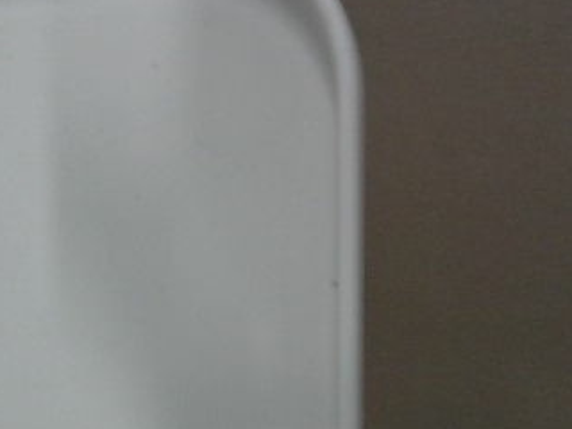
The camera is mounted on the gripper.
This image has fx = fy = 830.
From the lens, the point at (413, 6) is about 24.4 cm away.
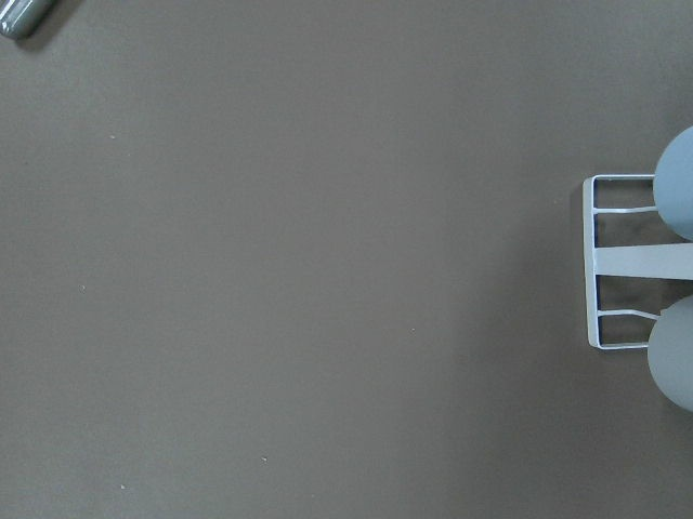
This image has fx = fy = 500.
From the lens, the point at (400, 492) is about 38.5 cm away.
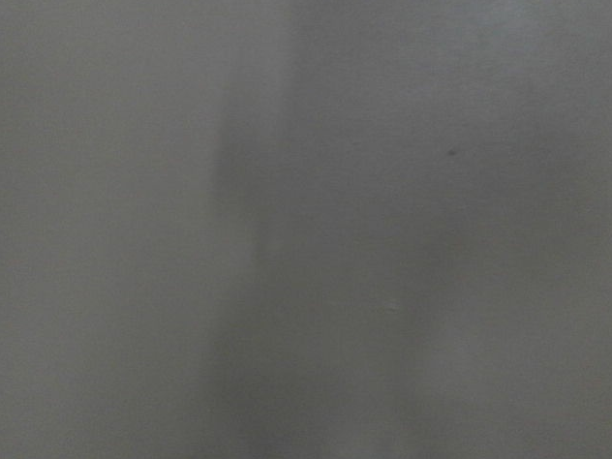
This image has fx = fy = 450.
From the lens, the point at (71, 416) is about 30.1 cm away.
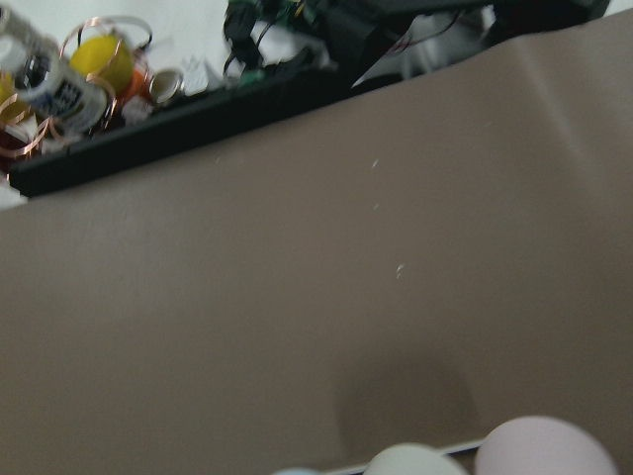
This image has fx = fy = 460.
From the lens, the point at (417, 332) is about 38.7 cm away.
